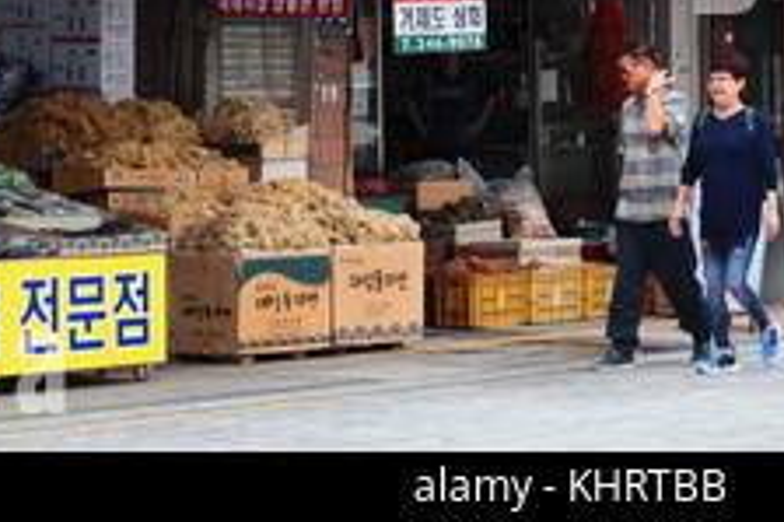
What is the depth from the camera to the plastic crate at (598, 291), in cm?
1881.2
